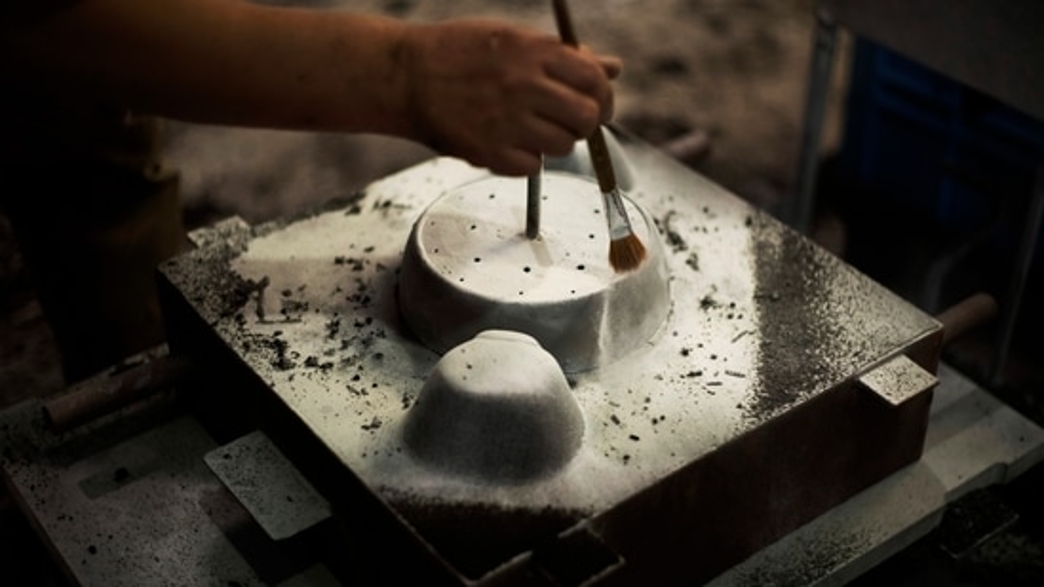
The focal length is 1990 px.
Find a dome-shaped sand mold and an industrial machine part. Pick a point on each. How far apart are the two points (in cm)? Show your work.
Dome-shaped sand mold: pixel (531, 274), depth ≈ 119.8 cm
Industrial machine part: pixel (647, 415), depth ≈ 117.4 cm
Gap in the image plane ≈ 10.8 cm
Depth gap = 119.8 - 117.4 = 2.4 cm
Distance = √(gap in the image plane² + depth gap²) = √(10.8² + 2.4²) = 11.1 cm
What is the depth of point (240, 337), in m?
1.228
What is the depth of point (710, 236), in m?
1.325
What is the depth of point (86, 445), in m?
1.313
